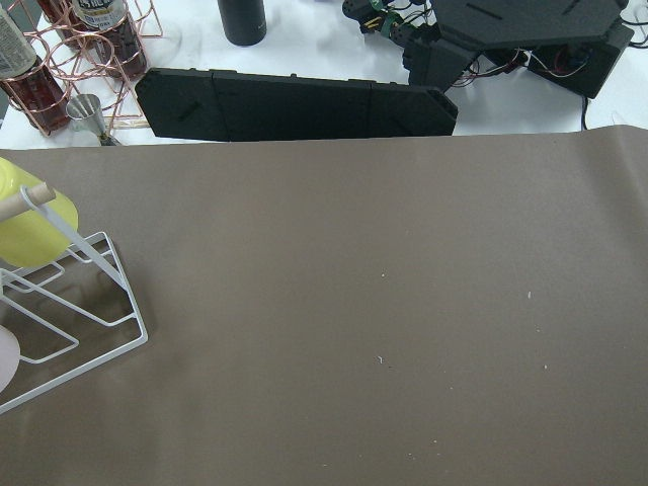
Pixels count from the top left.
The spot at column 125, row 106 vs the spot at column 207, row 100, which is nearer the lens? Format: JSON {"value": "spot at column 207, row 100"}
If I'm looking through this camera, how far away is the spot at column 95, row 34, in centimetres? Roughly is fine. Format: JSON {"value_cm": 63}
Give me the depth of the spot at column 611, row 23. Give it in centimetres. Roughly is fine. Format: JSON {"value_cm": 61}
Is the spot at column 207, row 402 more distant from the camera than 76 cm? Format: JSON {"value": false}
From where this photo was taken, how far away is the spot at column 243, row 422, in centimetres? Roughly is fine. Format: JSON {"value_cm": 42}
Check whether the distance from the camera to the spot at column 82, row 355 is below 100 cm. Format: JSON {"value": true}
